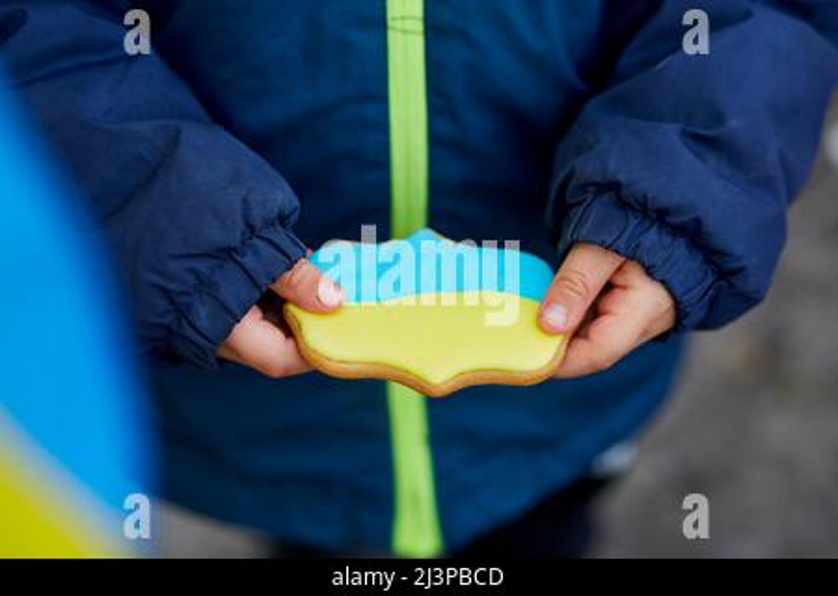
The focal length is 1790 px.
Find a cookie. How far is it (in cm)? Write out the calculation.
Position in the image: (431, 315)
Edge pixels: (285, 308), (565, 338)
Apparent span = √((565 - 285)² + (338 - 308)²) = 282 px
Physical span ≈ 10.7 cm
Distance = focal length · physical span / apparent span = 1790 · 10.7 / 282 = 67.9 cm
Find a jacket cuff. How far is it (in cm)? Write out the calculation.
Position in the image: (645, 250)
Edge pixels: (567, 200), (714, 297)
Apparent span = √((714 - 567)² + (297 - 200)²) = 176 px
Physical span ≈ 6.7 cm
Distance = focal length · physical span / apparent span = 1790 · 6.7 / 176 = 68.1 cm
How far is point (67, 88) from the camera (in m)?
0.666
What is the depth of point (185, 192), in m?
0.656
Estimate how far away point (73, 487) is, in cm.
60.8
